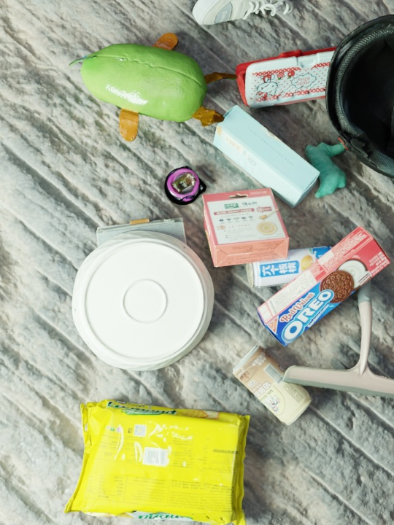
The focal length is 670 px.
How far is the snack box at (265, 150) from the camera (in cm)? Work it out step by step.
Opposite edges: (218, 122), (308, 194)
Actual span: about 18.1 cm
Span in the image = sqrt((308 - 218)^2 + (194 - 122)^2) = 115 px
Depth = focal length * actual span / span in the image = 670 * 18.1 / 115 = 105.5 cm
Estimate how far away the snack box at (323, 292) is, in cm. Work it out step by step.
Opposite edges: (268, 330), (377, 243)
Actual span: about 20.9 cm
Span in the image = sqrt((377 - 268)^2 + (330 - 243)^2) = 139 px
Depth = focal length * actual span / span in the image = 670 * 20.9 / 139 = 100.7 cm
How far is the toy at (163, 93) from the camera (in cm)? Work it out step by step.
Opposite edges: (70, 64), (235, 77)
Actual span: about 25.7 cm
Span in the image = sqrt((235 - 70)^2 + (77 - 64)^2) = 166 px
Depth = focal length * actual span / span in the image = 670 * 25.7 / 166 = 103.7 cm
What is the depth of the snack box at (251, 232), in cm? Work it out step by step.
Opposite edges: (205, 231), (283, 221)
Actual span: about 12.1 cm
Span in the image = sqrt((283 - 205)^2 + (231 - 221)^2) = 79 px
Depth = focal length * actual span / span in the image = 670 * 12.1 / 79 = 102.6 cm
